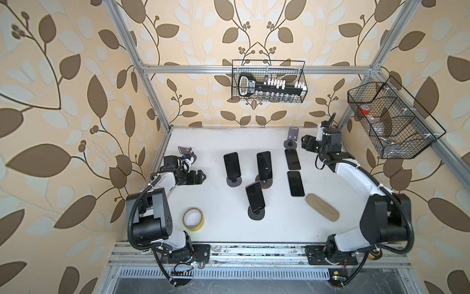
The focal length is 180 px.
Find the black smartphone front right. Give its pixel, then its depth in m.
(293, 160), 1.058 m
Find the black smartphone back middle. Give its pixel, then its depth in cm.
(263, 158), 88.0 cm
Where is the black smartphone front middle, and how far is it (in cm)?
(255, 195), 78.4 cm
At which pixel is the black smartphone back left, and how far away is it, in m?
(232, 159), 0.875 m
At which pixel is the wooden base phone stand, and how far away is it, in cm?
(266, 184), 96.4 cm
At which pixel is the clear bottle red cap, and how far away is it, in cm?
(364, 110), 89.4 cm
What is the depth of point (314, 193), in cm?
92.1
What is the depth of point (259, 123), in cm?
125.3
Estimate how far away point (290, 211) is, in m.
0.87
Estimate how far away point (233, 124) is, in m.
1.25
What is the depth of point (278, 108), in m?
1.14
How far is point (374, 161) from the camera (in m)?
0.94
